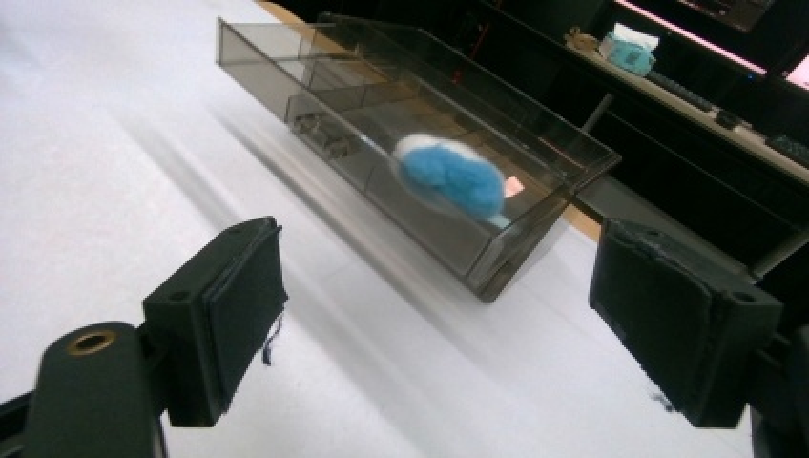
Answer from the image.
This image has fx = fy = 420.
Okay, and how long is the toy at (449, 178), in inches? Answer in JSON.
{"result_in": 2.4}
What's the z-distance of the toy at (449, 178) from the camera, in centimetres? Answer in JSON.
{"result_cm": 19.8}
